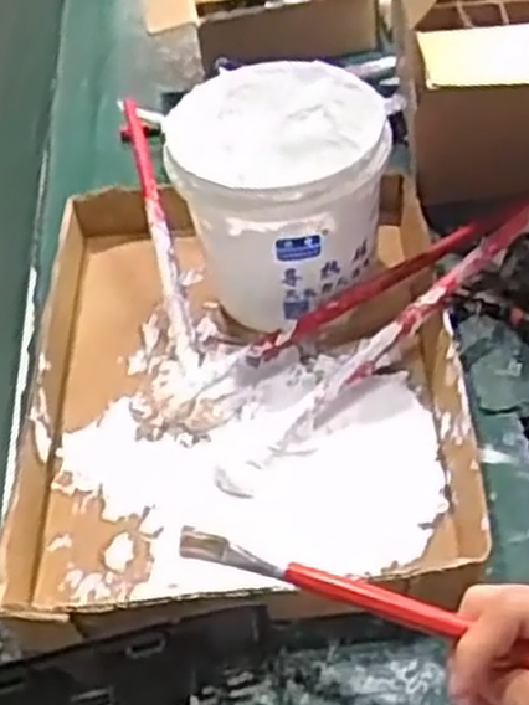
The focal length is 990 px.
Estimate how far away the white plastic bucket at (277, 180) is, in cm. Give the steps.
Opposite edges: (271, 61), (271, 333)
True size ≈ 16.4 cm
Size in pixels = 333 − 61 = 272 px
Depth = focal length × true size ÷ size in pixels = 990 × 16.4 ÷ 272 = 59.7 cm
